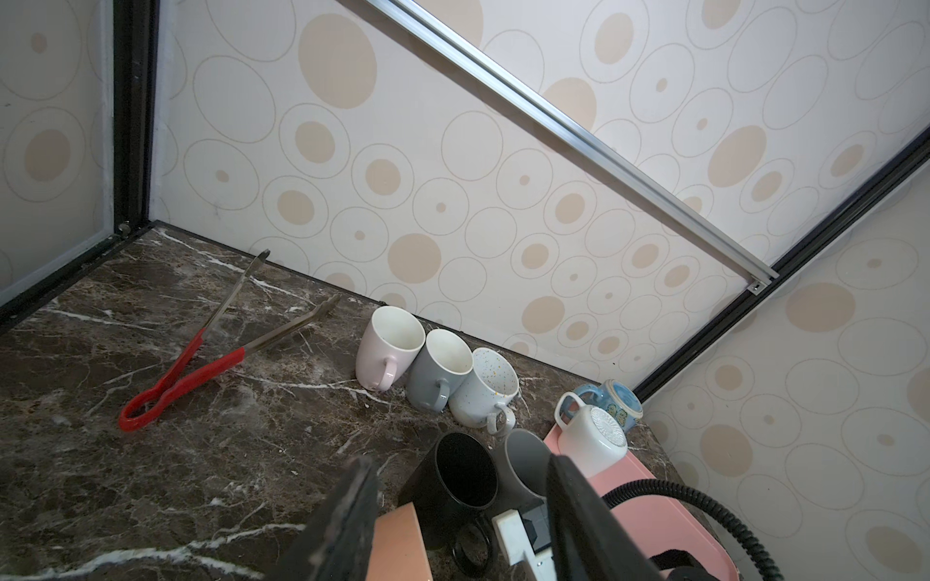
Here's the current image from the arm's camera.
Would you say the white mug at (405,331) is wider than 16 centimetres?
no

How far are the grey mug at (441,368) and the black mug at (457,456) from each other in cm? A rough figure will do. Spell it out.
ten centimetres

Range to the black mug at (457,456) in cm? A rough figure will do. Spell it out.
forty centimetres

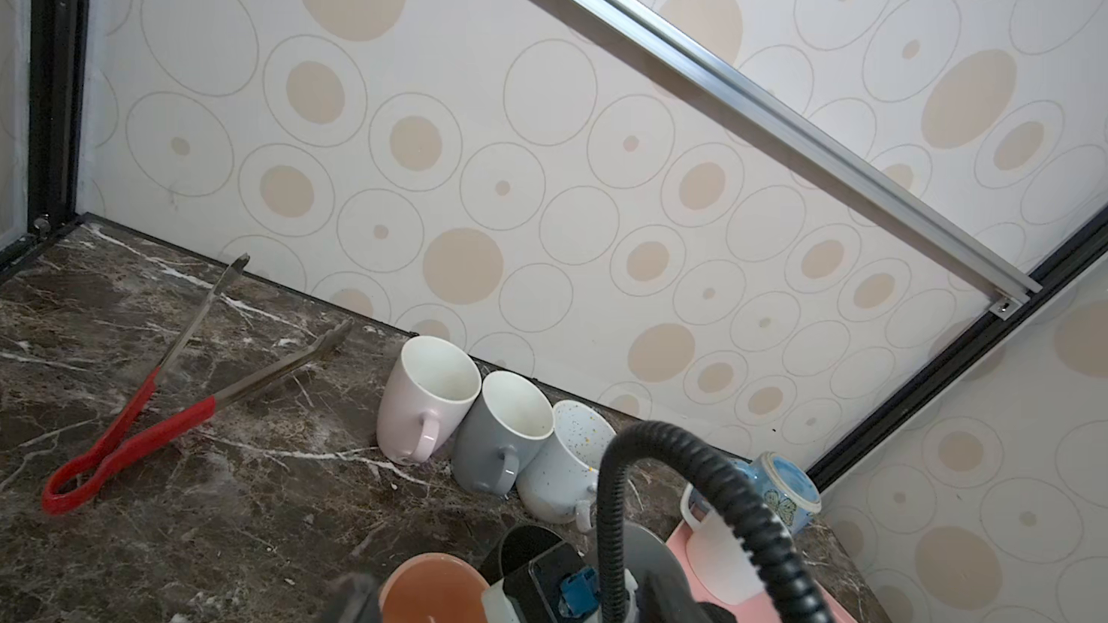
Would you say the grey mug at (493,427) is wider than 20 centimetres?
no

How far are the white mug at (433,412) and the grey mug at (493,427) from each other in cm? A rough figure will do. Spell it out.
six centimetres

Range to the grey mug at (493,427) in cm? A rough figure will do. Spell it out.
forty-six centimetres

